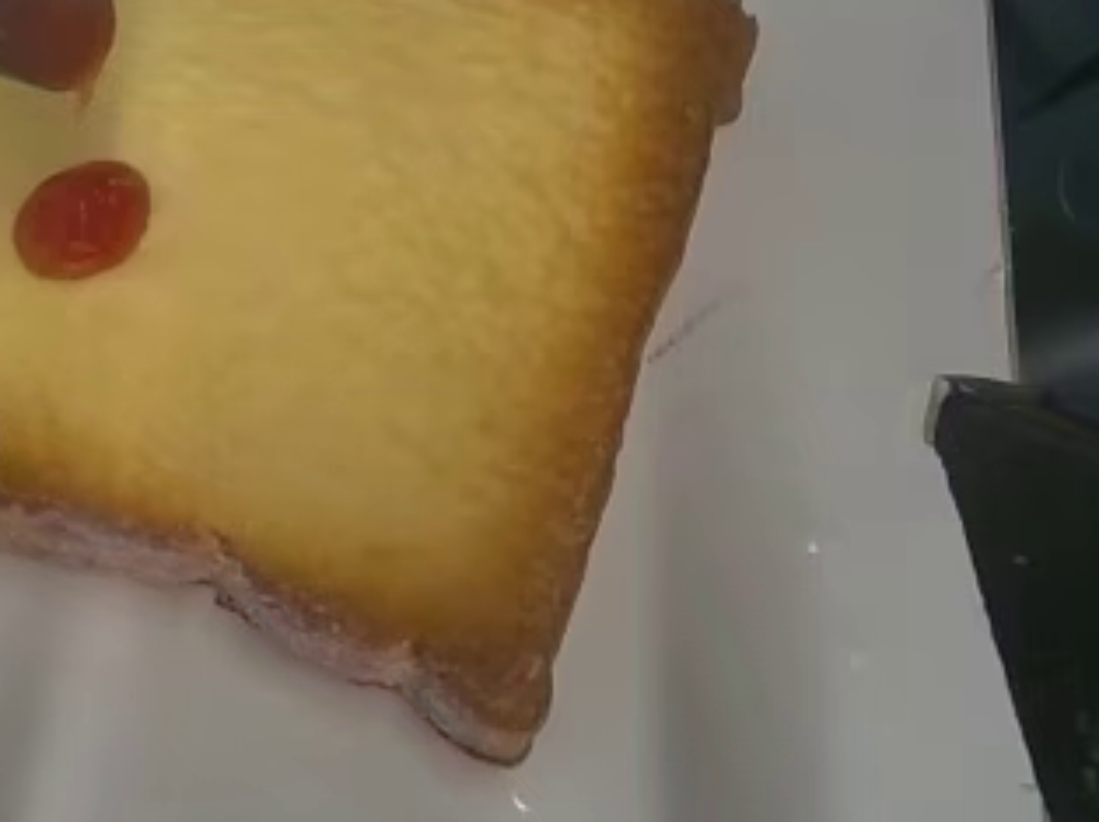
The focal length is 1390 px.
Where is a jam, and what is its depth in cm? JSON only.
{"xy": [85, 215], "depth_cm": 17.4}
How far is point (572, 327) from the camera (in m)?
0.165
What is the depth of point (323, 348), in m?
0.163
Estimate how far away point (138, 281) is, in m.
0.169
